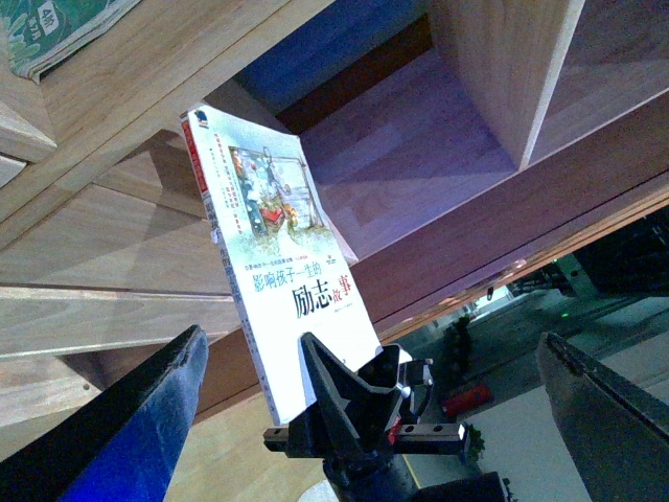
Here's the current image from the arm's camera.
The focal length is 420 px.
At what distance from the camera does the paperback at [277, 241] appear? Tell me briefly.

Estimated at 29.4 centimetres.

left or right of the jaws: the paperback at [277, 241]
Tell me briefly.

Going by the photo, left.

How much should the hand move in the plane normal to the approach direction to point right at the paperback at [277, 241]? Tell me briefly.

You'd move 4.8 centimetres left and 6.8 centimetres down.

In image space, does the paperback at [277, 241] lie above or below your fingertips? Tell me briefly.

In the image, the paperback at [277, 241] is above the fingertips.

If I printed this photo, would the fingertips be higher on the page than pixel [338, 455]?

Yes.

